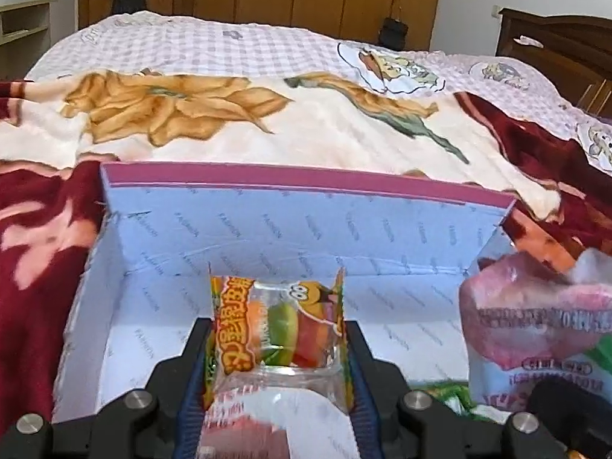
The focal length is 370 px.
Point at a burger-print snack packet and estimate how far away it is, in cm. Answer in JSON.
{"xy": [280, 334], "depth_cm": 10.4}
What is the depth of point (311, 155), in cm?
42.8
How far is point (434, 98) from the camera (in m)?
0.710
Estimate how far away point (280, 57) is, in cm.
78.9
